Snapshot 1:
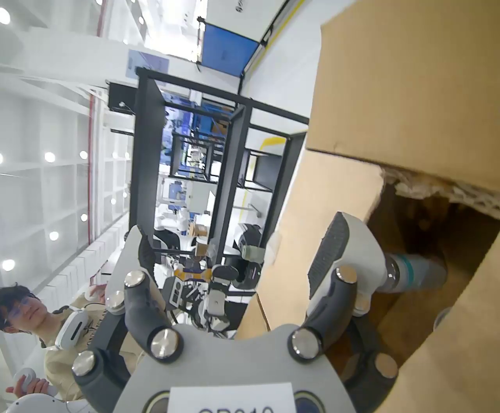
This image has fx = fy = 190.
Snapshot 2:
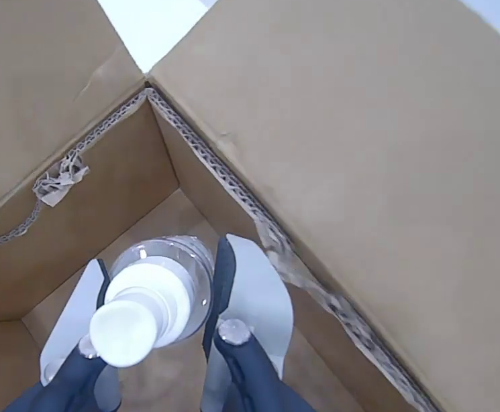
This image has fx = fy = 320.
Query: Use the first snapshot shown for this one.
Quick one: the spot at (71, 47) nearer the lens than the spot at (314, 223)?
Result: no
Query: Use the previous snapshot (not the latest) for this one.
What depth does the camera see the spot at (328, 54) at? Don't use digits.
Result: seventeen centimetres
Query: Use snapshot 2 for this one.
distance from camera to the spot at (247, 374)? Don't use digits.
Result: seven centimetres
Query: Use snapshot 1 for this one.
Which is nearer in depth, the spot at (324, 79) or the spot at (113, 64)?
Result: the spot at (324, 79)
